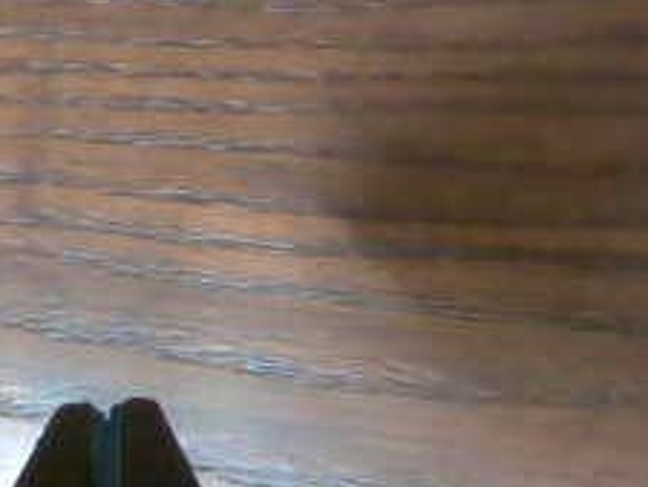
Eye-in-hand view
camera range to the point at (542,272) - 13.9 centimetres.
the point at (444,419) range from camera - 14.2 centimetres.
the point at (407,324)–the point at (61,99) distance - 6.3 centimetres.
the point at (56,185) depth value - 14.7 centimetres.
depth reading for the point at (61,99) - 14.6 centimetres.
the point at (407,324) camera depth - 14.2 centimetres.
